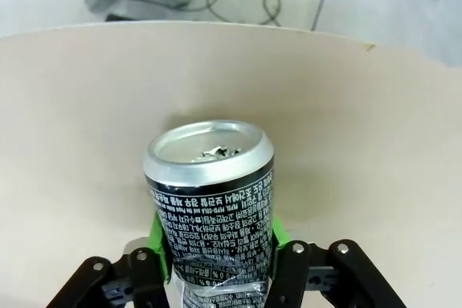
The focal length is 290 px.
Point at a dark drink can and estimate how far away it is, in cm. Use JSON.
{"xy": [209, 168], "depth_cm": 9.5}
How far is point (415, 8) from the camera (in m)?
0.83
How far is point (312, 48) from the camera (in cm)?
11.9
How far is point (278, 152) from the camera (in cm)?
14.0
